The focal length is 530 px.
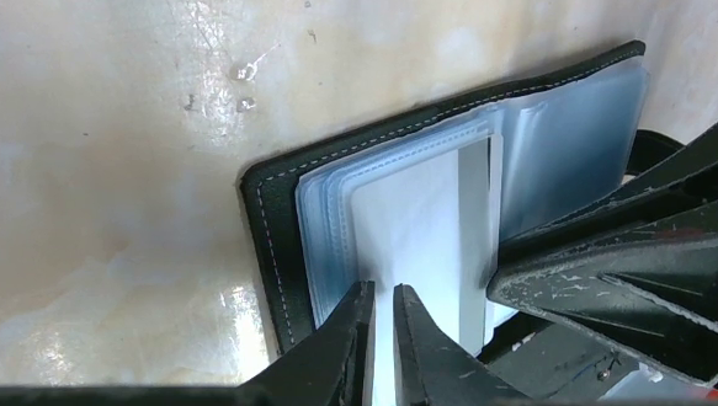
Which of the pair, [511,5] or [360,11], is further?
[511,5]

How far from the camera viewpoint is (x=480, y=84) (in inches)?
6.22

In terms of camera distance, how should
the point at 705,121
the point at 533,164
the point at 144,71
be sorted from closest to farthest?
the point at 144,71
the point at 533,164
the point at 705,121

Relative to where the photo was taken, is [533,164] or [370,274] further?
[533,164]

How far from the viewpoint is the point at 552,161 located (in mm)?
177

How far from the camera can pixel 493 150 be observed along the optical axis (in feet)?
0.513

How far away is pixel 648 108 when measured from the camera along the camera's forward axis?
0.229 m

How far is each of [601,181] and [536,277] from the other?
56 mm

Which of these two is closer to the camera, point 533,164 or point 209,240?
point 209,240

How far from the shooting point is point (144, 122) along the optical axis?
10.5cm

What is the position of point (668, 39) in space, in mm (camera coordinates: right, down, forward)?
(127, -67, 215)

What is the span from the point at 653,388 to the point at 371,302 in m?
0.401

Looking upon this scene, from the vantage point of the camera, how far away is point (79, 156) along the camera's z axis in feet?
0.329

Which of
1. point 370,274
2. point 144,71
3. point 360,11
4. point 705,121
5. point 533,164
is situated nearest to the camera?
point 144,71

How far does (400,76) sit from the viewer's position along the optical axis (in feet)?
0.454

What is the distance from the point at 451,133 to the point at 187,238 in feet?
0.239

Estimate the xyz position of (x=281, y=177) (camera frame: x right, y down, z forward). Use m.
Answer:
(-0.018, -0.006, 0.124)

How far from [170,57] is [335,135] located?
4.4 centimetres

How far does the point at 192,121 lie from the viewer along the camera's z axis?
0.110m

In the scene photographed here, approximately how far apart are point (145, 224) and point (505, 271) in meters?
0.113

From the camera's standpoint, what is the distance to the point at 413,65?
0.139 meters

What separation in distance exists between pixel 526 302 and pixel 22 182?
0.481 feet

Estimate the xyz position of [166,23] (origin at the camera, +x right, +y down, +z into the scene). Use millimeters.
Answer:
(-35, -33, 100)
